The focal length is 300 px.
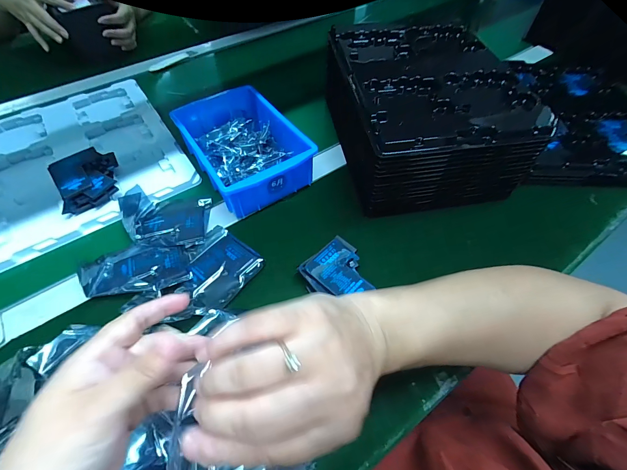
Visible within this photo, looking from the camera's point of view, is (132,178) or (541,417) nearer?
(541,417)

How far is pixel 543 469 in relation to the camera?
0.207 m

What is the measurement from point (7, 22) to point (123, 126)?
444 millimetres

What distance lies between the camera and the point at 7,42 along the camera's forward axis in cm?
68.7

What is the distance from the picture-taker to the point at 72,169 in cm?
40.4

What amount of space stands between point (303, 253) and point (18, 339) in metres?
0.318

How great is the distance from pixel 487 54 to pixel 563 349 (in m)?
0.406

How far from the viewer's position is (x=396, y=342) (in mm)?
201

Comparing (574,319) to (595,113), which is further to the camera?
(595,113)

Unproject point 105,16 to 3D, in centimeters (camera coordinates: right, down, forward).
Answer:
(-41.6, -43.7, 60.1)

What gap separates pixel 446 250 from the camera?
368 millimetres

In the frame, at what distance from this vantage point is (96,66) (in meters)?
0.621

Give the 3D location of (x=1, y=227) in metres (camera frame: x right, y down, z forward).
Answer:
(-0.407, -0.010, 0.391)

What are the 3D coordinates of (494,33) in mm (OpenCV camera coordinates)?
(493, -547, 816)

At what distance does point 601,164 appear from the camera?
408mm

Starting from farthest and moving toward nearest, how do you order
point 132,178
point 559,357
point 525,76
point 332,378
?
point 525,76
point 132,178
point 559,357
point 332,378

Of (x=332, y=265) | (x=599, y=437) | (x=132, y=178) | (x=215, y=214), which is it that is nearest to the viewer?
(x=599, y=437)

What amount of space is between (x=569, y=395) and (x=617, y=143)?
0.413 meters

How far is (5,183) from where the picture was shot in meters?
0.440

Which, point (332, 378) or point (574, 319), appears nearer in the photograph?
point (332, 378)

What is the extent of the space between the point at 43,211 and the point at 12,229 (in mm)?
40

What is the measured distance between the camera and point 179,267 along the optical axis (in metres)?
0.350

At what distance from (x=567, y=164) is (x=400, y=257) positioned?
0.276 metres
